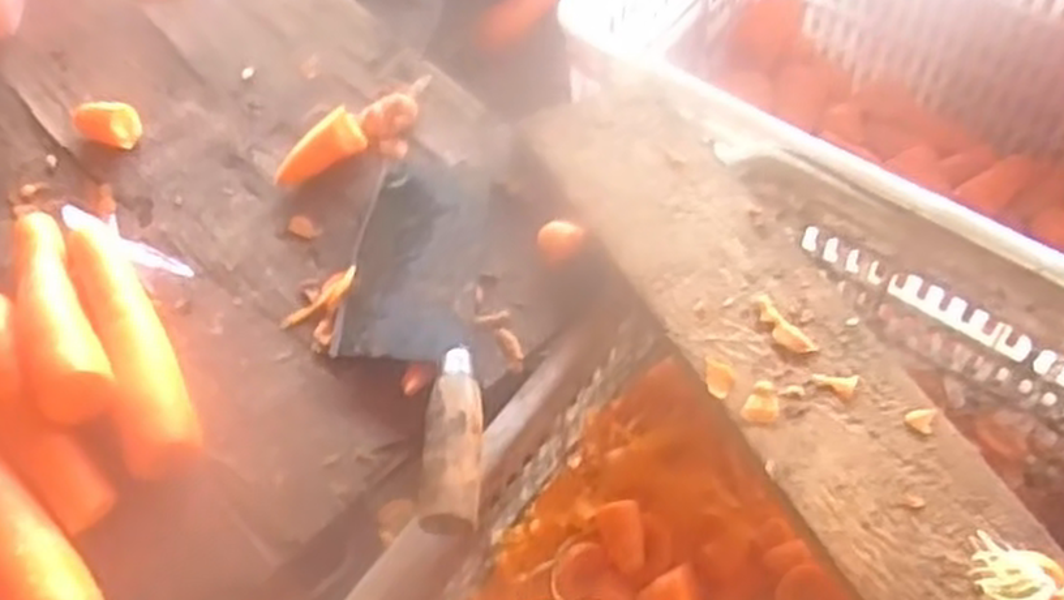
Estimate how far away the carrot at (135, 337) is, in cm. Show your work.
Edge pixels: (92, 224), (171, 473)
Physical size ≈ 14.7 cm
Size in the image = √((171 - 92)² + (473 - 224)²) = 261 px
Focal length ≈ 1010 px
Depth = focal length × physical size / size in the image = 1010 × 14.7 / 261 = 56.9 cm
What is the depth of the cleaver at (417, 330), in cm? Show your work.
Edge pixels: (442, 169), (433, 533)
Physical size ≈ 20.8 cm
Size in the image = √((442 - 433)² + (533 - 169)²) = 364 px
Depth = focal length × physical size / size in the image = 1010 × 20.8 / 364 = 57.7 cm
